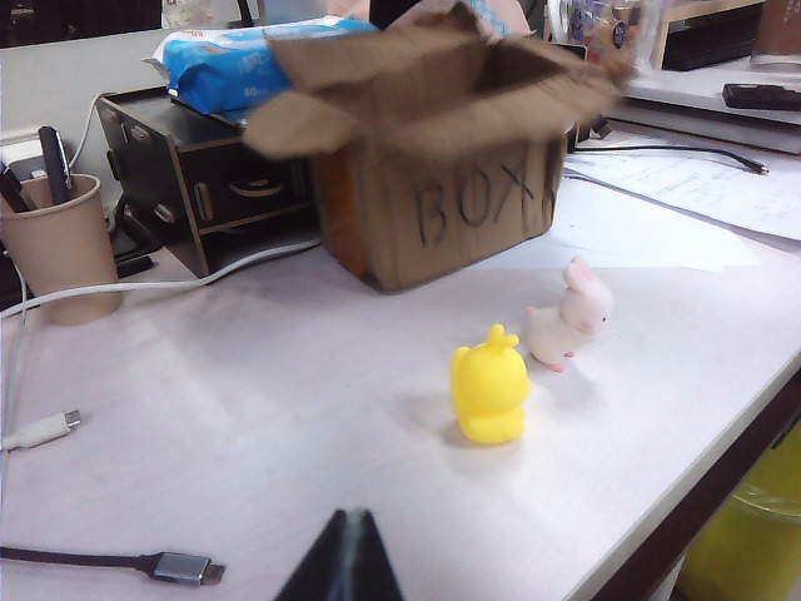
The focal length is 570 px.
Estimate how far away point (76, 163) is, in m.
0.57
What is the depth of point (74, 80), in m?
0.56
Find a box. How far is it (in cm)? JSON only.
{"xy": [432, 124], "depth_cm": 35.5}
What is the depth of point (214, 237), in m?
0.47
